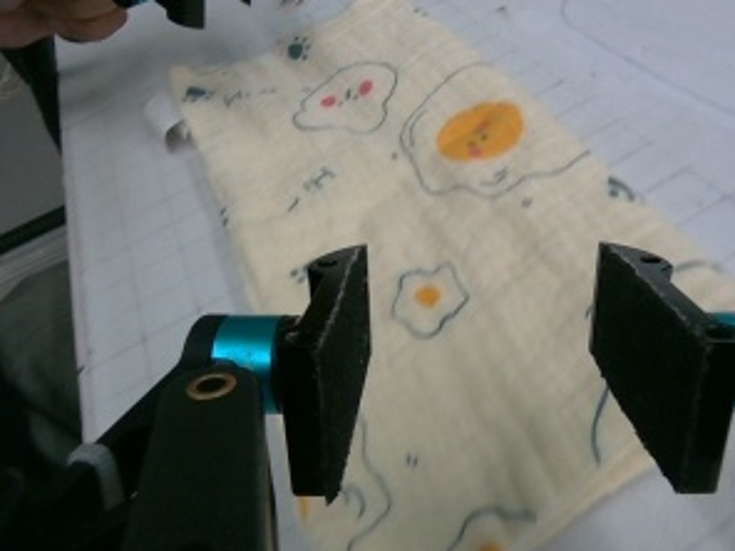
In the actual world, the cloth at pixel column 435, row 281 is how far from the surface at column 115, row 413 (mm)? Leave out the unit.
125
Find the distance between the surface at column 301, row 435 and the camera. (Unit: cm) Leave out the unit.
7.7
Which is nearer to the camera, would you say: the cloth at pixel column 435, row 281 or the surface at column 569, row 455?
surface at column 569, row 455
